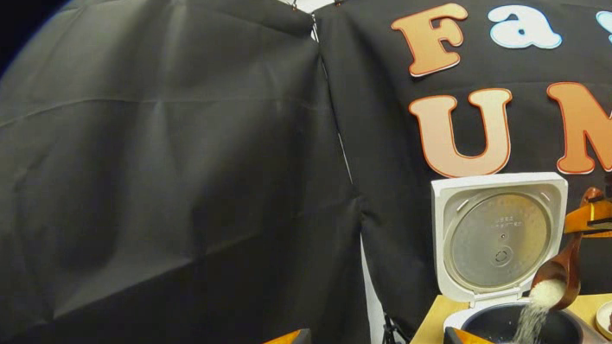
Measured from the camera, the farther of the surface at (392,141) and the surface at (514,231) is the surface at (392,141).
Subtracting the depth of the raised lid near (498,235) from that of the surface at (389,245) gives 0.63 m.
The open rice cooker near (548,332) appears at a camera distance of 0.25 m.
The distance of the surface at (566,73) from the surface at (392,141) is about 0.66 m.
The picture puts the surface at (548,193) at a depth of 0.31 m.
